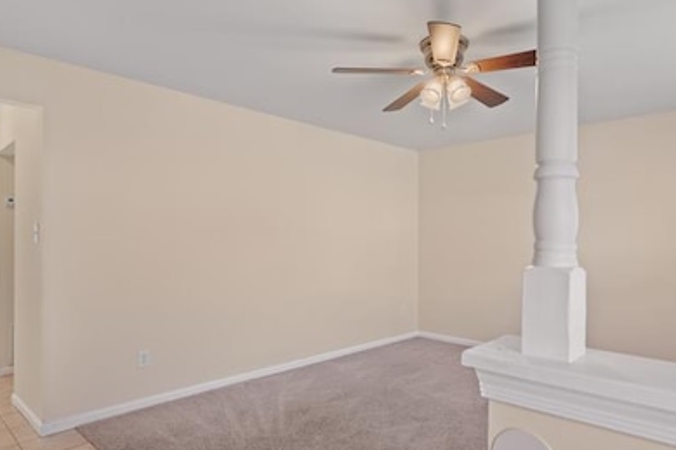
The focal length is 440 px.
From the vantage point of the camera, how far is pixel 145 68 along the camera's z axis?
10.5 ft

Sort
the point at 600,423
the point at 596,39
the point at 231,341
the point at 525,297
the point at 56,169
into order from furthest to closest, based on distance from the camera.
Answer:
1. the point at 231,341
2. the point at 56,169
3. the point at 596,39
4. the point at 525,297
5. the point at 600,423

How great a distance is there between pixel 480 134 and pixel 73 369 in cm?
435

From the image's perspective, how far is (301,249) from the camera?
14.8 feet

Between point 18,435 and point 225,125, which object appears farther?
point 225,125

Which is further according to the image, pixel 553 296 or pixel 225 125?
pixel 225 125

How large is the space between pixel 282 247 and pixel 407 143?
7.01 feet

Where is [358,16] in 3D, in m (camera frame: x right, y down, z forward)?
(0.12, -1.08, 2.35)

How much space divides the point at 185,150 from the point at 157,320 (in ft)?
4.50

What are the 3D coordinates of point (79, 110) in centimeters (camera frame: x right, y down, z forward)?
(-176, -77, 320)

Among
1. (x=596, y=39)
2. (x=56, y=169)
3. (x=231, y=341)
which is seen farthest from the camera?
(x=231, y=341)

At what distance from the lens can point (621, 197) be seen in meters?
4.11

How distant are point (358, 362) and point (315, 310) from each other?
0.72 m

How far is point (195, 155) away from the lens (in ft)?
12.3

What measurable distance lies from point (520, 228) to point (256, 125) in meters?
3.02

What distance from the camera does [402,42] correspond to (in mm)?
2625

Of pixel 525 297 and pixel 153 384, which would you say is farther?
pixel 153 384

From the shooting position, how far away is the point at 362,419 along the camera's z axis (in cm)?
309

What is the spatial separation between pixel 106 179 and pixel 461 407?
3117 mm

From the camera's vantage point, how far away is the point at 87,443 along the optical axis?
282cm

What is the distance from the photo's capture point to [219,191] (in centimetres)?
389

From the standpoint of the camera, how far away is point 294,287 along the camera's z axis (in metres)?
4.43

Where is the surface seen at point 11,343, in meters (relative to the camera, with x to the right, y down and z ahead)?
(-3.08, 1.14, 4.34)
